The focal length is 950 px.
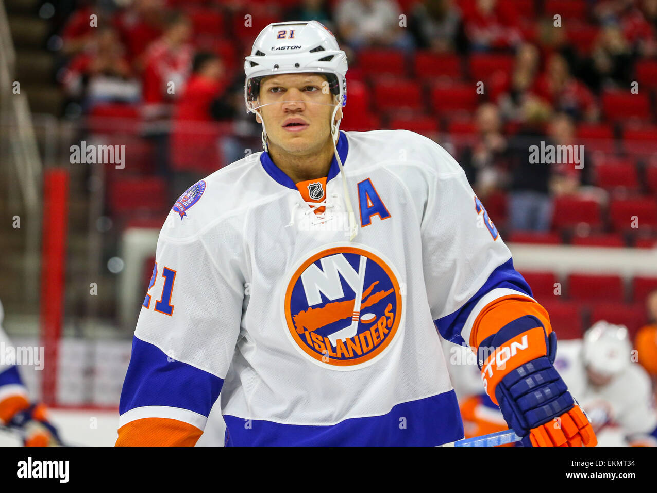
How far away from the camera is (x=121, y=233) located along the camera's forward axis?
16.2ft

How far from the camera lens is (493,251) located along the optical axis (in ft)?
7.18

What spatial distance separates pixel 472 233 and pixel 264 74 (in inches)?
23.8

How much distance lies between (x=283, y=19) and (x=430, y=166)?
523 centimetres

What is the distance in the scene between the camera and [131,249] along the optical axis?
4.89 m

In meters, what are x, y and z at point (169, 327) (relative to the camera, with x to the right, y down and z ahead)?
(-0.36, 0.18, 2.14)

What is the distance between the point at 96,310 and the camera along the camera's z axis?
4.87 m

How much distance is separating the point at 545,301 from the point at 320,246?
3.43m

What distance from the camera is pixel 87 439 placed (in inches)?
180

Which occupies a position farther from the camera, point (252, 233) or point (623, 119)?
point (623, 119)

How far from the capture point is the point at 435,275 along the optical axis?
2.17m

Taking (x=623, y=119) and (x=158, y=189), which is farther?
(x=623, y=119)

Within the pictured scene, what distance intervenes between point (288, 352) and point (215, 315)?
0.19 m

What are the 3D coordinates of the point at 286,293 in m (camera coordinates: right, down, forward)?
(-0.09, 0.10, 2.09)

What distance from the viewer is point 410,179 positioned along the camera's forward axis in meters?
2.17

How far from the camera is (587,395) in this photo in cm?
462

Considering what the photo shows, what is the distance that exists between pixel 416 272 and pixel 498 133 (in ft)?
14.2

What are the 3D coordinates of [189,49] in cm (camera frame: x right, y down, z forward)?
(-97, -137, 660)

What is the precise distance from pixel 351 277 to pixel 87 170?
10.4 ft

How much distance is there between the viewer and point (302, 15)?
7.09 meters
